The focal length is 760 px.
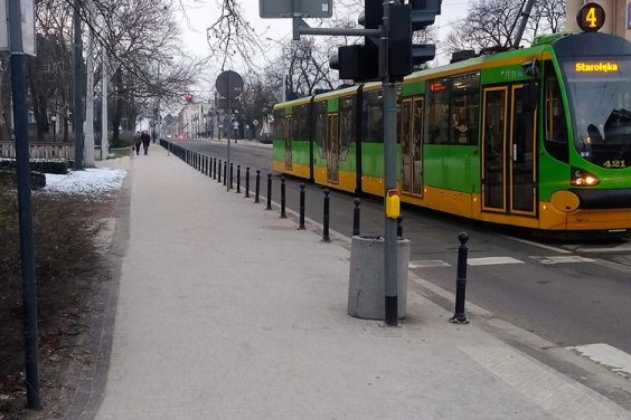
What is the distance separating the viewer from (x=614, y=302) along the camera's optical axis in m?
8.68

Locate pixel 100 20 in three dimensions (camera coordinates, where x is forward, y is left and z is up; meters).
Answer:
(31.74, 9.04, 7.96)

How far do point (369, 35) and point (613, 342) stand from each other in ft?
11.9

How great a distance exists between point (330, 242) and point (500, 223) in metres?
3.62

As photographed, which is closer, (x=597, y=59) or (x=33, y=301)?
(x=33, y=301)

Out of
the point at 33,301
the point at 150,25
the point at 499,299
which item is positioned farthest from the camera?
the point at 150,25

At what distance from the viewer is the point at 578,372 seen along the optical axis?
20.1ft

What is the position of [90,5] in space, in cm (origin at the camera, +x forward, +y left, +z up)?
(2187, 653, 594)

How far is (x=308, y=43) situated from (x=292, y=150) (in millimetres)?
42185

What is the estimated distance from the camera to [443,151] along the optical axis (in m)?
15.3

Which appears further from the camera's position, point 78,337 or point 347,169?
point 347,169

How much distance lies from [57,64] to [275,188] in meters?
22.2

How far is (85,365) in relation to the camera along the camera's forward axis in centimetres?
587

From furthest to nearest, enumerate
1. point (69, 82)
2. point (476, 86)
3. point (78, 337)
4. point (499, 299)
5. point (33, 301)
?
point (69, 82) → point (476, 86) → point (499, 299) → point (78, 337) → point (33, 301)

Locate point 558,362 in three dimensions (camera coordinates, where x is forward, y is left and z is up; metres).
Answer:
(6.41, -2.04, -1.28)

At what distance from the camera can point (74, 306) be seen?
22.5ft

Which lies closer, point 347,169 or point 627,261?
point 627,261

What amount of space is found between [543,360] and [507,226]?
8.47m

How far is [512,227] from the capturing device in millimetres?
14547

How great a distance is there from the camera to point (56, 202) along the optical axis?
9.75m

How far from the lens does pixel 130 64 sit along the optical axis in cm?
2045

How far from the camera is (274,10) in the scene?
715cm

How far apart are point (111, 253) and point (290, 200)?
10360 mm
